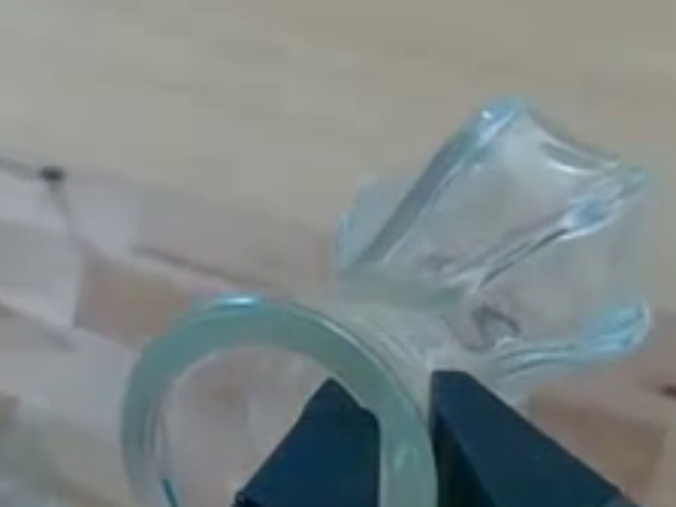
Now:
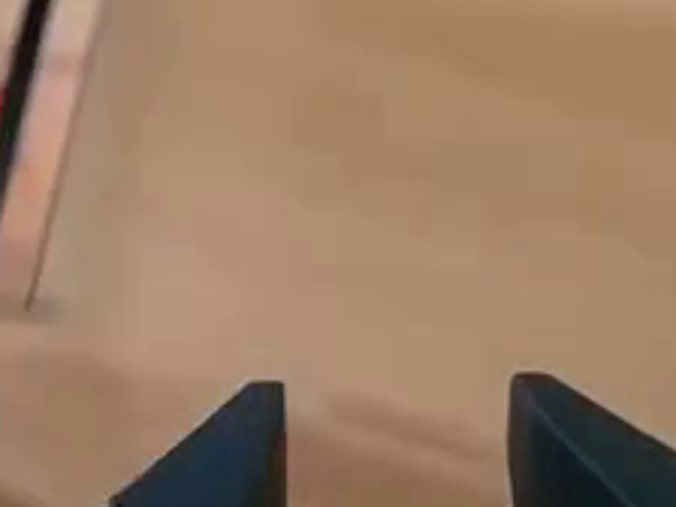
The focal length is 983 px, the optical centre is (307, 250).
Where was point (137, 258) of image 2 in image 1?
out of view
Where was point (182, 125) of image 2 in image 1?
out of view
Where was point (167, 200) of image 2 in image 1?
out of view
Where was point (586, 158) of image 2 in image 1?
out of view
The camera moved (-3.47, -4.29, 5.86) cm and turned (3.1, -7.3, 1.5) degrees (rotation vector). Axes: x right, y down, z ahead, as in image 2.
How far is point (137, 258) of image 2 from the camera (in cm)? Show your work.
In image 1: out of view, so can't triangulate
Estimated depth ≈ 32.2 cm
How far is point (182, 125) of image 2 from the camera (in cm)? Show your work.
In image 1: out of view, so can't triangulate
Estimated depth ≈ 32.0 cm
